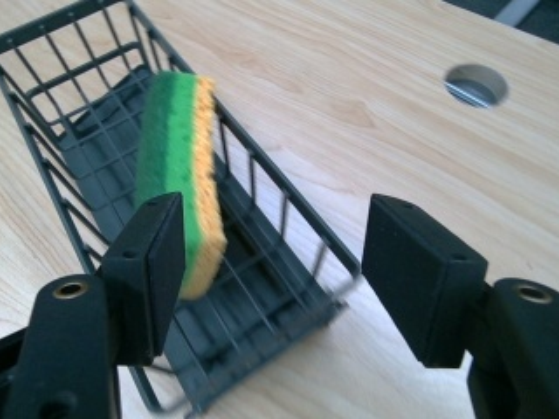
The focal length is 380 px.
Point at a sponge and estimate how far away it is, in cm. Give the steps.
Position in the image: (175, 147)
Edges: (137, 188), (214, 182)
Apparent size = √((214 − 137)² + (188 − 182)²) = 77 px
Real size ≈ 3.5 cm
Distance = focal length × real size ÷ apparent size = 380 × 3.5 ÷ 77 = 17.3 cm
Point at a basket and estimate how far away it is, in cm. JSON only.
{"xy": [248, 323], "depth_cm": 20.8}
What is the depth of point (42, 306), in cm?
6.3
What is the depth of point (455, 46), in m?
0.34
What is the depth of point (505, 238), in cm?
25.1
